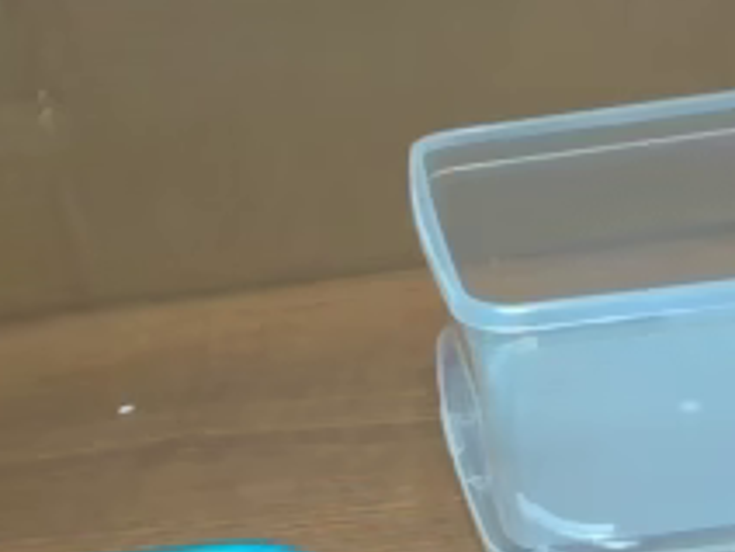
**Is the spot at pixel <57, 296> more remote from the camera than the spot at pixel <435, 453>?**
Yes.

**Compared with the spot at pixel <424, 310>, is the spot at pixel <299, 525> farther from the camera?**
No.

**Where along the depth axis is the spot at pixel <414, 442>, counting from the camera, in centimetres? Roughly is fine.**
47 centimetres.

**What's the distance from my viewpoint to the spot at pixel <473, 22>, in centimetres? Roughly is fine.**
58 centimetres.

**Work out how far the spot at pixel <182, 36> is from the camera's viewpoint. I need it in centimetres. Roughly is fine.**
58 centimetres.

